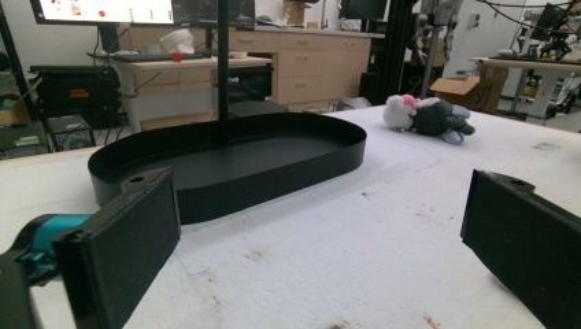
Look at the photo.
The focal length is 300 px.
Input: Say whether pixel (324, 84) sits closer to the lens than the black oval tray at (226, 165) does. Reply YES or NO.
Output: NO
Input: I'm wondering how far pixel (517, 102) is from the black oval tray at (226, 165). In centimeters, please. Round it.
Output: 405 centimeters
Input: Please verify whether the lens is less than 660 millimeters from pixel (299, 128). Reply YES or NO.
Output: YES
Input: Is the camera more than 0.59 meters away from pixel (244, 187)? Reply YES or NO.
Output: NO
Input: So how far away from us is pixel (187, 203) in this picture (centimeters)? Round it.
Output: 22 centimeters
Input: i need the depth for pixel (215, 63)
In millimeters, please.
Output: 1479 millimeters
